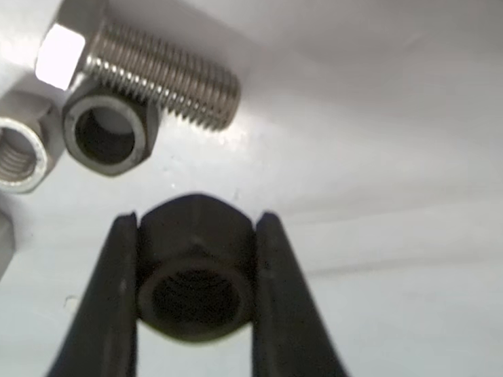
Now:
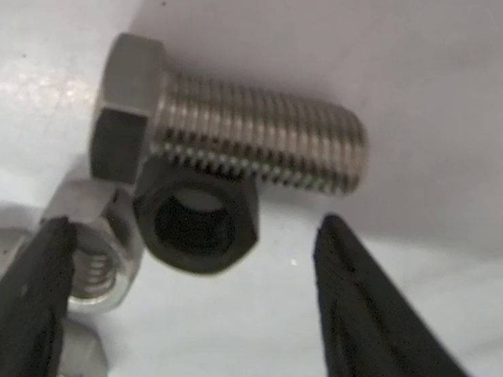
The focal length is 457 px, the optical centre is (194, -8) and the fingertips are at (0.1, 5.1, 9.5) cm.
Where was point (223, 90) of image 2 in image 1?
[145, 38]
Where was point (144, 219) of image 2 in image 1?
[69, 122]
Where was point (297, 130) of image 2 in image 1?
[191, 79]
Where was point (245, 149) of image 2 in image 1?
[152, 84]
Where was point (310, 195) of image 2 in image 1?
[192, 126]
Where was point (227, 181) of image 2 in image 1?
[135, 105]
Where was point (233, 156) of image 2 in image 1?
[142, 87]
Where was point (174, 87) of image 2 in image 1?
[109, 28]
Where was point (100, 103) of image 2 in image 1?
[54, 25]
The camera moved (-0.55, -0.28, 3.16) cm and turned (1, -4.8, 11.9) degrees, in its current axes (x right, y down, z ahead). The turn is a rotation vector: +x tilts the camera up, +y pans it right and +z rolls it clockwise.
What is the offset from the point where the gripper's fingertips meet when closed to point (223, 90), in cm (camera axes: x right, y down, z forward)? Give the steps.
In image 1: (145, 38)
Lens distortion: small
Without the rotation = (145, 38) rotated by (-1, 4.8, -11.9) degrees = (194, 51)
Parallax in y = 51 - 90 = -39 px
Pixels from centre = 51 - (-8) = 59 px
Depth = (focal length × move down - pixels from centre × move ahead) / parallax = (457 × (-0.28) - 59 × 3.16) / (-39) = (-127.96 - 186.44) / (-39) = -314.4 / (-39) = 8.1 cm
Right of the camera = (x - centre x) × depth / focal length = (223 - 194) × 8.1 / 457 = 0.5 cm
Down from the camera = (y - centre y) × depth / focal length = (90 - (-8)) × 8.1 / 457 = 1.7 cm
From the fingertips = (right, down, depth) - fingertips = (0.5, 1.7, 8.1) - (0.1, 5.1, 9.5) = (0.4, -3.4, -1.4) cm
Between the fingers? no
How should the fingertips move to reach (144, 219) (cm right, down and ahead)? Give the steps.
In image 1: (69, 122)
Lens distortion: small
Without the rotation = (69, 122) rotated by (-1, 4.8, -11.9) degrees = (138, 147)
Parallax in y = 147 - 219 = -72 px
Pixels from centre = 147 - (-8) = 155 px
Depth = (focal length × move down - pixels from centre × move ahead) / parallax = (457 × (-0.28) - 155 × 3.16) / (-72) = (-127.96 - 489.8) / (-72) = -617.76 / (-72) = 8.6 cm
Right of the camera ≈ -0.9 cm
Down from the camera ≈ 4.0 cm
From the fingertips = (right, down, depth) - fingertips = (-0.9, 4.0, 8.6) - (0.1, 5.1, 9.5) = (-1.0, -1.1, -0.9) cm
Between the fingers? maybe
